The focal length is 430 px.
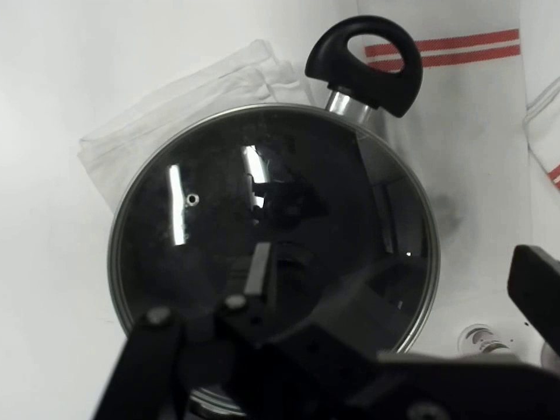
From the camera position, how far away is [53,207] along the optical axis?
41.5cm

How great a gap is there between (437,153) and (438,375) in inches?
14.02

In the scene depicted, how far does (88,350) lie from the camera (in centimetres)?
44.7

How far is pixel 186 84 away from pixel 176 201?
142 millimetres

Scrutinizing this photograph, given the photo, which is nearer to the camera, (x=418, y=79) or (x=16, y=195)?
(x=418, y=79)

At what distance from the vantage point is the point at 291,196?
30.0 centimetres

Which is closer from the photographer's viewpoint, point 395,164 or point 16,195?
point 395,164

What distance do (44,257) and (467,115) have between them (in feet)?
1.41

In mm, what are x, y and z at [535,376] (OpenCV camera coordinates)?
(55, 36, 88)

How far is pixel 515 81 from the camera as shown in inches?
15.78

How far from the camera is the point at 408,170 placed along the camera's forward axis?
1.007 feet

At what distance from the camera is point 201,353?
0.365 feet

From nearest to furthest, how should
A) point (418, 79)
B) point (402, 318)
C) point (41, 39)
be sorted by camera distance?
point (418, 79) → point (402, 318) → point (41, 39)

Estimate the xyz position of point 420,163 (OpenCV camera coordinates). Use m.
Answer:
(0.139, -0.046, 0.413)

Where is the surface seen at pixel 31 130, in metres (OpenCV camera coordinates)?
(-0.220, -0.071, 0.400)

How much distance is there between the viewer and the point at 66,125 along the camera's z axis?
1.312 ft

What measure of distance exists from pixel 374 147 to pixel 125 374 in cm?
24.7

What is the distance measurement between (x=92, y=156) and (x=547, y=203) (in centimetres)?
45.5

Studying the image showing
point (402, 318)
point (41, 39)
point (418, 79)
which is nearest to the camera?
point (418, 79)

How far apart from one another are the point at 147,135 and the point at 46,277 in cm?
17.1

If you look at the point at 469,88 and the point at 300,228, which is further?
the point at 469,88

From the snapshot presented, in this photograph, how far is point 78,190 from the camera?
41.2cm

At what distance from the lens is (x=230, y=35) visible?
1.270ft
